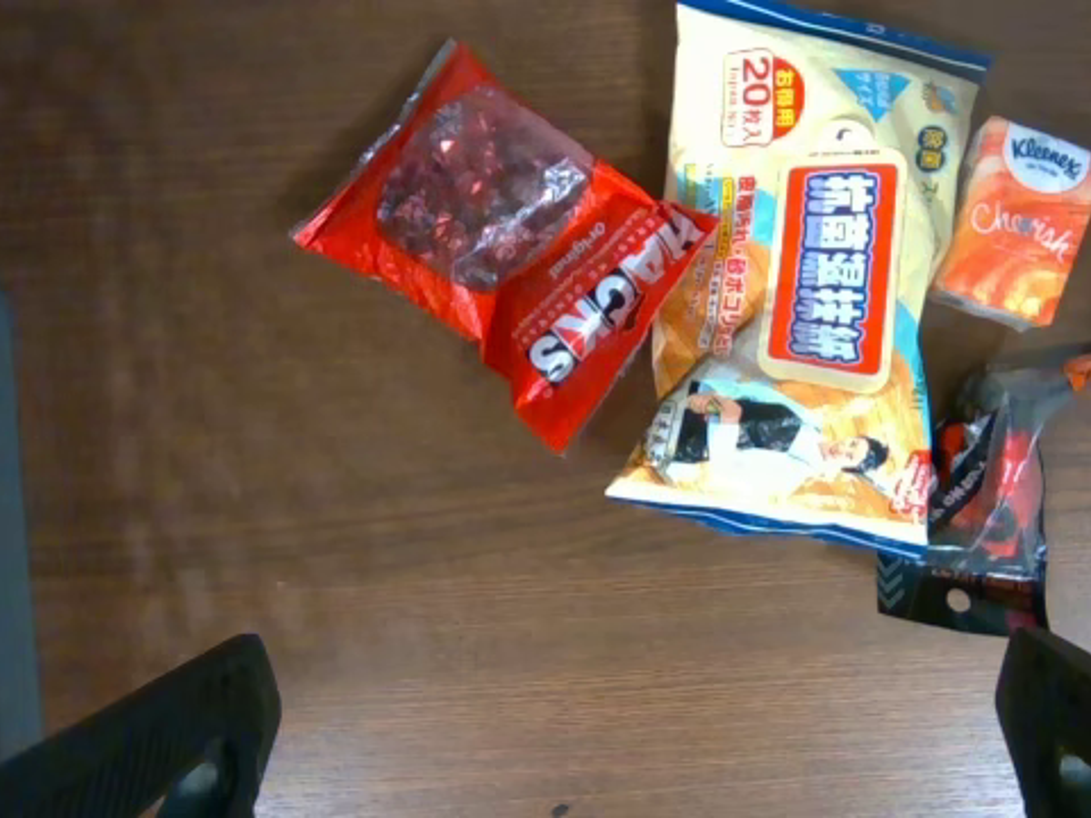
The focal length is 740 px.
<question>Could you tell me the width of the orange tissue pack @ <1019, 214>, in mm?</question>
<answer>It's about 51 millimeters across.</answer>
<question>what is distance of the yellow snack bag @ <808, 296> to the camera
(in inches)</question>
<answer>11.5 inches from the camera.</answer>
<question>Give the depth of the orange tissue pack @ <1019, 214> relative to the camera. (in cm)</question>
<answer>About 30.0 centimeters from the camera.</answer>
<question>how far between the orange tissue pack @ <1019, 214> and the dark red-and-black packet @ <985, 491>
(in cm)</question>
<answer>roughly 11.4 centimeters</answer>
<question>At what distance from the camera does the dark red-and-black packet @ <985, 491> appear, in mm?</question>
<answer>About 295 millimeters from the camera.</answer>
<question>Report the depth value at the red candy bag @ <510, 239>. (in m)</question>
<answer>It's 0.303 meters away.</answer>
